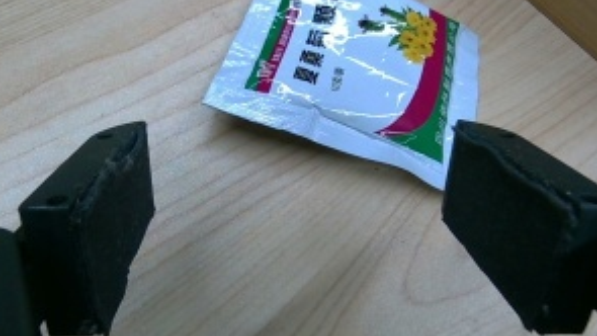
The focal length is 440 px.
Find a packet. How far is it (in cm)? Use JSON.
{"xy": [349, 71], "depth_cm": 13.6}
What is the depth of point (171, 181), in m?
0.125
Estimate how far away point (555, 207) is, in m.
0.071
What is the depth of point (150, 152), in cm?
12.8
